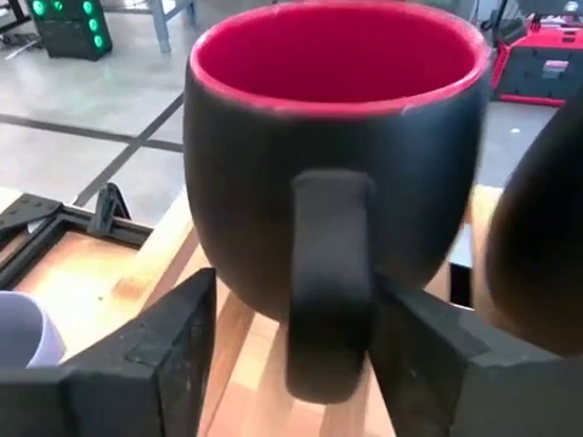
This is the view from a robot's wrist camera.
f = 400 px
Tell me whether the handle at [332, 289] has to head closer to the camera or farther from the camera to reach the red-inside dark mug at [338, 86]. farther
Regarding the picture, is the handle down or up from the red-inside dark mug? down
